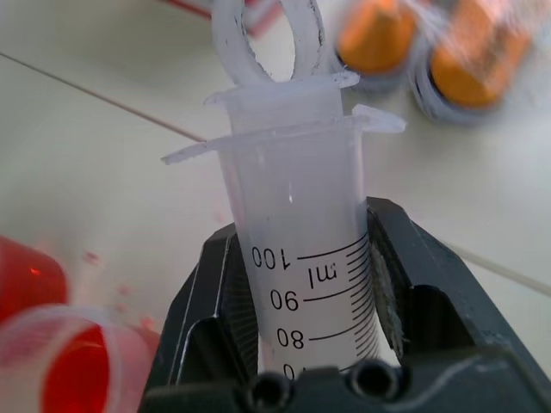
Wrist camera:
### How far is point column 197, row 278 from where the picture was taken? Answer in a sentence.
Measured from the camera, point column 197, row 278 is 6.9 centimeters away.

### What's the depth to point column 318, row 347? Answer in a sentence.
From the viewpoint of this photo, point column 318, row 347 is 7.8 centimeters away.

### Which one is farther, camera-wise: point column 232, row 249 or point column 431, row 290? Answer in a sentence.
From the camera's viewpoint, the farther of point column 232, row 249 and point column 431, row 290 is point column 232, row 249.

